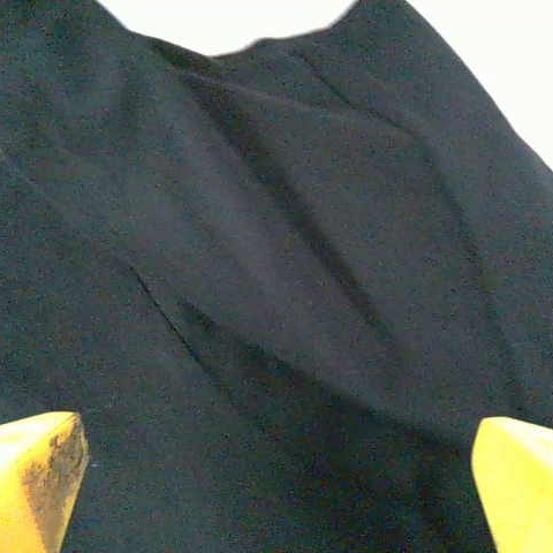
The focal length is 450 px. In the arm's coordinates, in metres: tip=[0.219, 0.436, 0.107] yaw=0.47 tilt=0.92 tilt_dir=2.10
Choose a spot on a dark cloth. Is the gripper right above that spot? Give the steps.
Dark cloth: pixel (292, 342)
Spot straight below the gripper: (297, 464)
Offset right in the image ≈ -0.001 m
Offset up in the image ≈ 0.046 m
Image right, in the arm's axes = (cos(yaw), sin(yaw)) = (cos(0.47), sin(0.47)) = (0.892, 0.453)
Image up, in the arm's axes = (-sin(yaw), cos(yaw)) = (-0.453, 0.892)
Move = offset right × image right + offset up × image up = -0.001 × (0.892, 0.453) + 0.046 × (-0.453, 0.892) = (-0.022, 0.041) m
Goal = tip + move = (0.219, 0.436) + (-0.022, 0.041) = (0.197, 0.477) m
Length of the move = √((-0.022)² + 0.041²) = 0.047 m
Lined up (within 0.02 m)? 0.047 ≥ 0.02, so no
